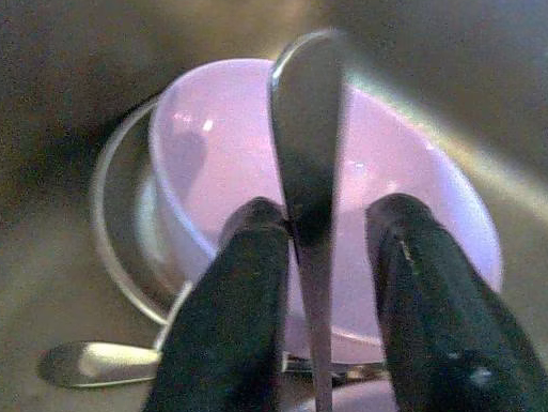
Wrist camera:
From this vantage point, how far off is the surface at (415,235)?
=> Somewhere near 75 millimetres.
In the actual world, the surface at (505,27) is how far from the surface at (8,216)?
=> Roughly 249 millimetres.
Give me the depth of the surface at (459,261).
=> Roughly 69 millimetres from the viewpoint.
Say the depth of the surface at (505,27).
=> Maybe 205 millimetres.
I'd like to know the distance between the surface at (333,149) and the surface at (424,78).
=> Just about 182 millimetres.
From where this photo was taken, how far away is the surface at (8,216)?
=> Depth: 185 millimetres.
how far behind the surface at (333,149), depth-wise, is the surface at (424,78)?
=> 153 millimetres.
